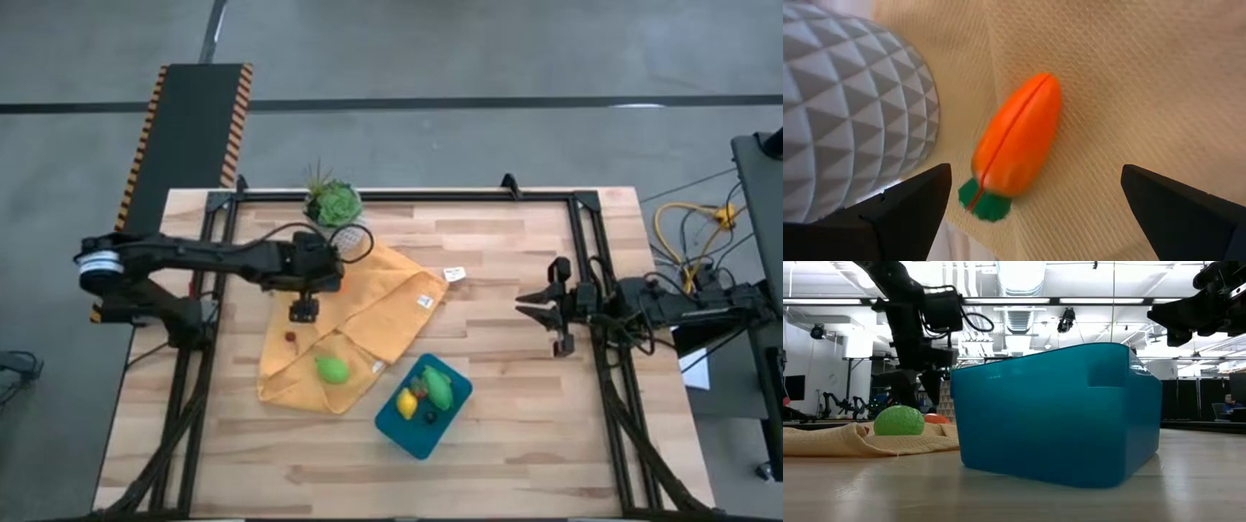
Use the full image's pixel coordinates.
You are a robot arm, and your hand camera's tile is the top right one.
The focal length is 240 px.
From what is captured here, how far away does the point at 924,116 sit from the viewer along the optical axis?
0.522 ft

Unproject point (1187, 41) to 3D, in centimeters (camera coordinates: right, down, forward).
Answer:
(8.4, -4.5, 11.4)

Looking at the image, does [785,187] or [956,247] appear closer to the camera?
[785,187]

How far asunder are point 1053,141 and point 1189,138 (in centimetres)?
7.4

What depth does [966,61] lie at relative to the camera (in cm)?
17.5

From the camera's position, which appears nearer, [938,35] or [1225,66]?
[1225,66]

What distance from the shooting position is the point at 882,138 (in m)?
0.13

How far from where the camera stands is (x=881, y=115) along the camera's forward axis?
0.421ft

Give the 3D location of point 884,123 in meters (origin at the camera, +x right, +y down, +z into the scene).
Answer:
(-0.074, -0.005, 0.131)

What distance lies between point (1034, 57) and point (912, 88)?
80 mm

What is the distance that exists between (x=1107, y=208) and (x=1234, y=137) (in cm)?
7.5

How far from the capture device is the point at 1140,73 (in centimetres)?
12.7

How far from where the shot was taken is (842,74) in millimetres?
113

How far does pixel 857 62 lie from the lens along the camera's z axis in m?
0.12

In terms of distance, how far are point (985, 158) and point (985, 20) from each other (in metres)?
0.10

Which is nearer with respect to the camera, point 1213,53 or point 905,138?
point 1213,53

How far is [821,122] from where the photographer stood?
101 millimetres
